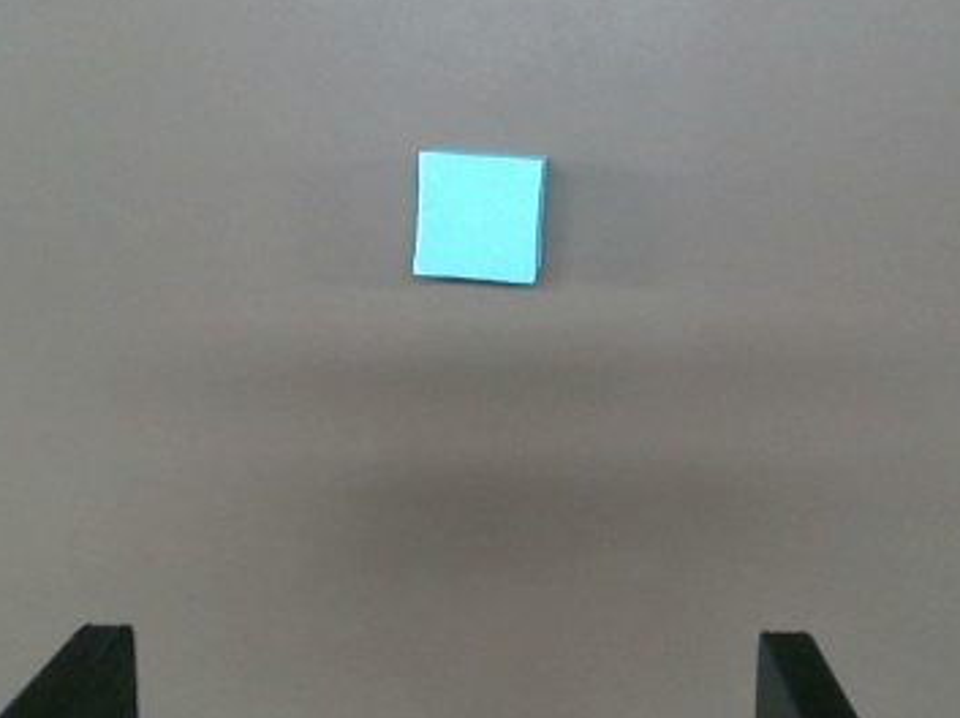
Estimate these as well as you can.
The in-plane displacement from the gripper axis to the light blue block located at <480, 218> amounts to 1 centimeter left and 5 centimeters up.
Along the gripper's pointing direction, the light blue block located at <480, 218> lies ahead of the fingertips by 35 centimeters.
